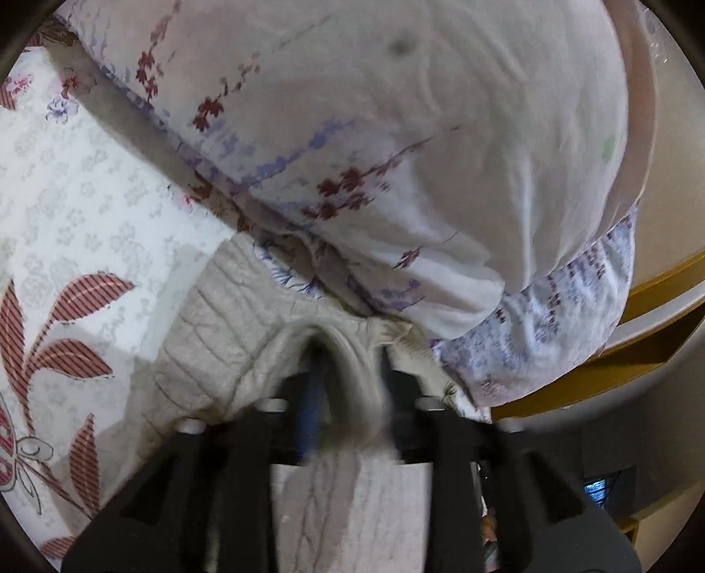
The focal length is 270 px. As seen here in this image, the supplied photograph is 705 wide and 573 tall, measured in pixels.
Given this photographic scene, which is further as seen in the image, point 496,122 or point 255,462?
point 496,122

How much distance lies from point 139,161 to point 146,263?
2.01 inches

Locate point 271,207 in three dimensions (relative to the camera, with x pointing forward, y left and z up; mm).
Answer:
(128, 40, 40)

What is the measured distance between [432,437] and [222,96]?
0.133m

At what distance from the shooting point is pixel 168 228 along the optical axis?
98 millimetres

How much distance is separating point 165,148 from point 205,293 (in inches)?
3.09

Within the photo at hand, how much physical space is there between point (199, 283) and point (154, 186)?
0.052m

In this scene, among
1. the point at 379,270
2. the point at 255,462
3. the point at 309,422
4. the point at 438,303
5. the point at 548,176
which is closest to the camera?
the point at 255,462

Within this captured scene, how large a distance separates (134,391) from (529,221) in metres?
0.205

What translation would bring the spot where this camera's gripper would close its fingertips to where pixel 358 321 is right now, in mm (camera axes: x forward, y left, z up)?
(57, -5, 11)

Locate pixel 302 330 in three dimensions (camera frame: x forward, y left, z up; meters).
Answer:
(0.127, 0.023, -0.020)

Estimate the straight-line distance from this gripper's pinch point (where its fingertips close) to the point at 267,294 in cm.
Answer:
5.3

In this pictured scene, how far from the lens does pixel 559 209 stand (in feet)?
0.402

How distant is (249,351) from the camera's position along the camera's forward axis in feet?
0.376

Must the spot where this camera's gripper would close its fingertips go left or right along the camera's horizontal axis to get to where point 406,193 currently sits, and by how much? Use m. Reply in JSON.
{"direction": "right", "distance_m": 0.024}

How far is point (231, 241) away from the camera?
0.410ft

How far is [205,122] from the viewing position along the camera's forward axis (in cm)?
8.2

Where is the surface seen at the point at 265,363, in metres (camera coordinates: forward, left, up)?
(0.113, 0.038, -0.033)

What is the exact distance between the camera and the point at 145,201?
89 mm

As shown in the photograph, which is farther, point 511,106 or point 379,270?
point 379,270

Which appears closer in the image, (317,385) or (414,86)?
(414,86)

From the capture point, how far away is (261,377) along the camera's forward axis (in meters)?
0.109

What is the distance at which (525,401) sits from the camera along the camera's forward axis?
1.427 m

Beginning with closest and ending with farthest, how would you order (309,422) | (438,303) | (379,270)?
(309,422) < (379,270) < (438,303)

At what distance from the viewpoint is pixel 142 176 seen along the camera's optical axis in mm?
88

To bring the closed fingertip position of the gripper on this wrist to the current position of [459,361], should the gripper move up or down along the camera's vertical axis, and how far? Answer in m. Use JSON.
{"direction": "down", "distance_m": 0.066}

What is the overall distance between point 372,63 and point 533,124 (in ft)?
0.229
